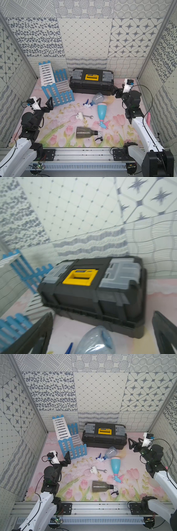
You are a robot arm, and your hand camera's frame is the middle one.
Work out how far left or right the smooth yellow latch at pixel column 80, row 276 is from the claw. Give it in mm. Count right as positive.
-80
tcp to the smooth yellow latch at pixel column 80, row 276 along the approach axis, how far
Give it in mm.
252
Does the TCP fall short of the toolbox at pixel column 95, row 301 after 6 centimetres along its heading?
yes
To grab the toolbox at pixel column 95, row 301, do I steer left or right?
left
